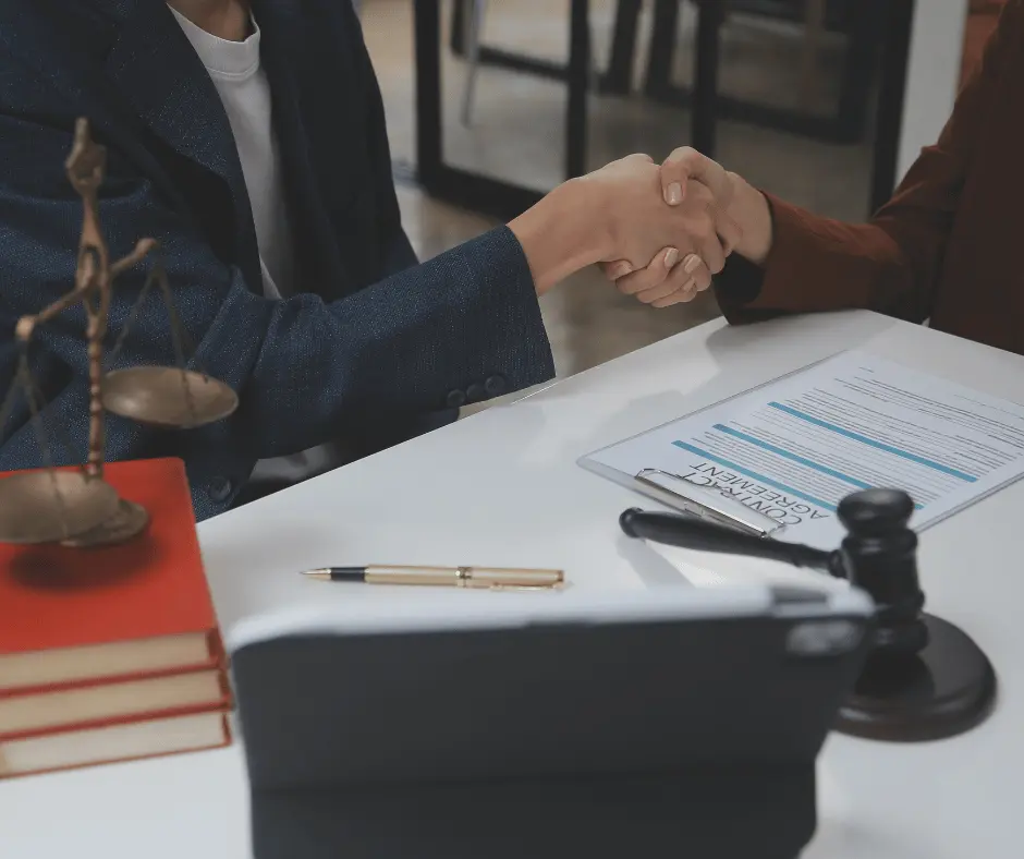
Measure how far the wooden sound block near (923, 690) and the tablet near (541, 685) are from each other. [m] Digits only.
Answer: 0.255
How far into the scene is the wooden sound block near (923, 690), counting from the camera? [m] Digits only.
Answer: 0.972
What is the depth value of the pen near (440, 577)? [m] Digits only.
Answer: 1.055
